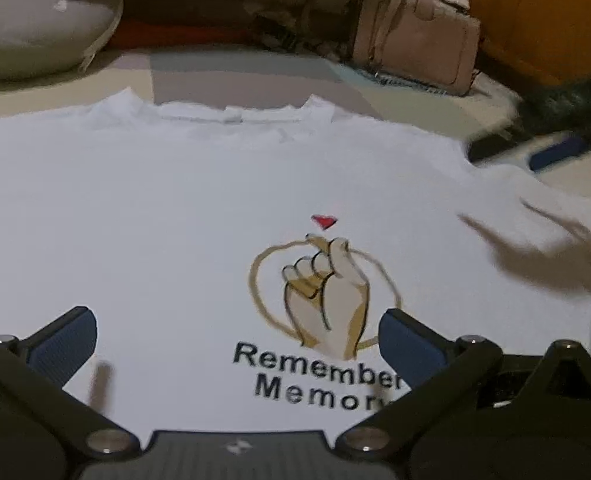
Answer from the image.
Q: What's the additional depth of the spot at pixel [117, 129] compared with the white T-shirt seen at [136, 224]? No need to be exact.
A: Approximately 7 cm.
Q: How far is the spot at pixel [10, 256] located from the white T-shirt seen at [136, 224]? No need to be exact.
A: Approximately 7 cm.
Q: Say the depth of the spot at pixel [166, 205]. No need to be exact.
A: Approximately 24 cm.
Q: Camera distance of the spot at pixel [10, 256]? No need to be exact.
A: Approximately 18 cm.
Q: Estimate, in the real 3D scene, the distance from the spot at pixel [89, 332] to the spot at pixel [117, 129]. No need to be exact.
A: Approximately 21 cm.
Q: Depth-wise, which is further back, the spot at pixel [283, 355] or the spot at pixel [550, 379]?
A: The spot at pixel [283, 355].
Q: How far away from the viewer does the spot at pixel [577, 35] sit? No need to be exact.
A: Approximately 66 cm.
